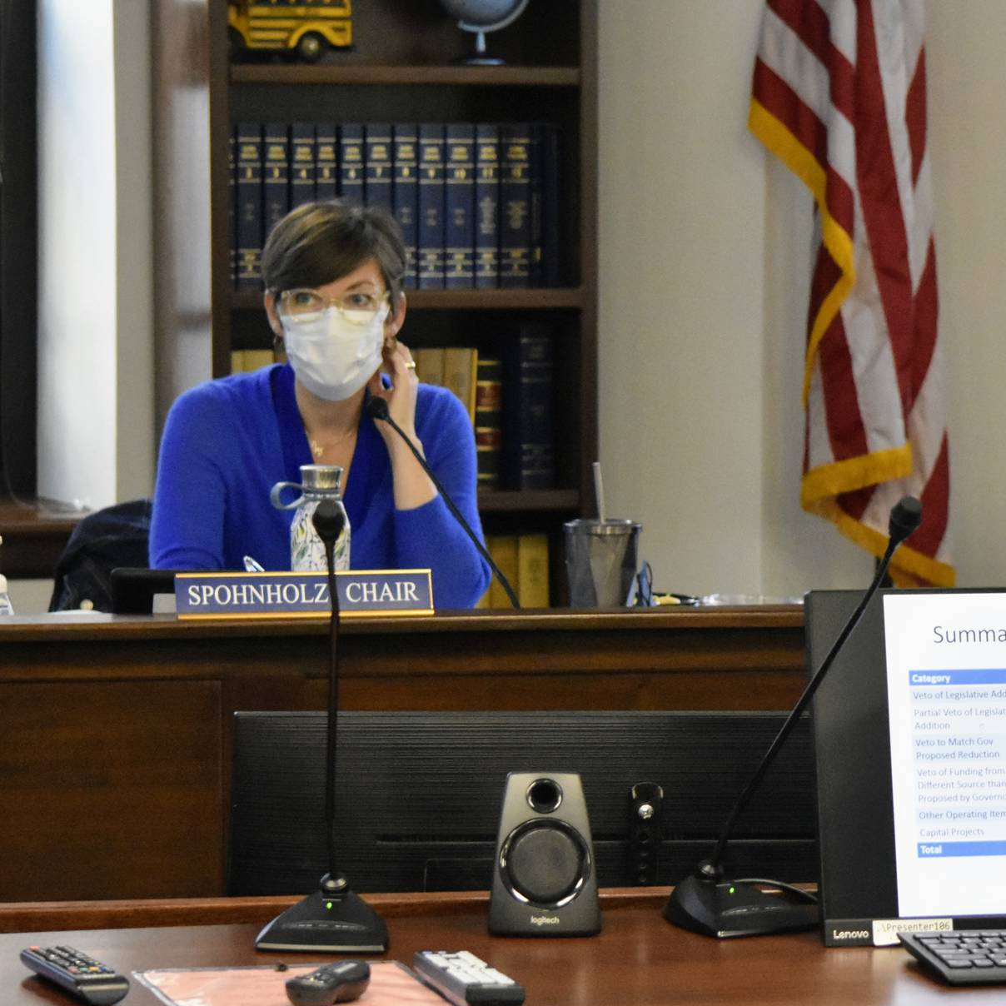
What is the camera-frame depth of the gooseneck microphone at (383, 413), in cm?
483.6
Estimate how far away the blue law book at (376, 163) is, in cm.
727.7
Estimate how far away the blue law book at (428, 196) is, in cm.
728.9
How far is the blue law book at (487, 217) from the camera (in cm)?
732.8
